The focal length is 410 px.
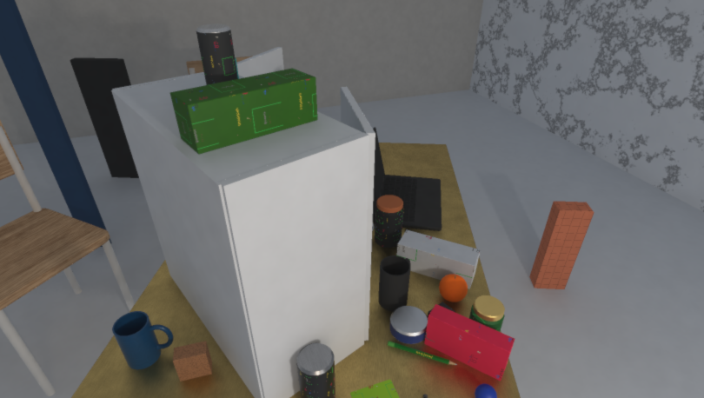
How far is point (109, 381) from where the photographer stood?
0.817m

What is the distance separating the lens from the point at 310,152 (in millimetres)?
578

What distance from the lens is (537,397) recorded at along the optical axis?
148.2cm

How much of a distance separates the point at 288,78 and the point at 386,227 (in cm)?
58.7

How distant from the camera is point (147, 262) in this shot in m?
2.103

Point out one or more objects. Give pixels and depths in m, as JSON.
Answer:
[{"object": "box", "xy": [192, 361], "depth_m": 0.796}, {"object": "card", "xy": [376, 396], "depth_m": 0.788}, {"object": "can", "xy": [316, 376], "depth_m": 0.699}]

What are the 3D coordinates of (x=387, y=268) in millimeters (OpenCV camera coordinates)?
(84, 167, 982)

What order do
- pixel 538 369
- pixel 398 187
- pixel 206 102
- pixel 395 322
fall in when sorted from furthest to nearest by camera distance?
pixel 538 369, pixel 398 187, pixel 395 322, pixel 206 102

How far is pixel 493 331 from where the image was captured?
80.9 cm

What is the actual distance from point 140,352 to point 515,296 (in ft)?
5.269

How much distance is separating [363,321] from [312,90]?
1.568ft

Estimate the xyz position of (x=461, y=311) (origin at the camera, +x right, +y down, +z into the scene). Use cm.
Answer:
(26.0, 26.5, 97.0)

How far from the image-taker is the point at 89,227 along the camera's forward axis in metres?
1.580

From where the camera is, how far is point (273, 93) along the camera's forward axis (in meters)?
0.607

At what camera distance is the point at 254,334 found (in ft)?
2.120

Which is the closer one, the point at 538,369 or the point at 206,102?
the point at 206,102

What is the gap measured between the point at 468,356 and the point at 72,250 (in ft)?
4.543
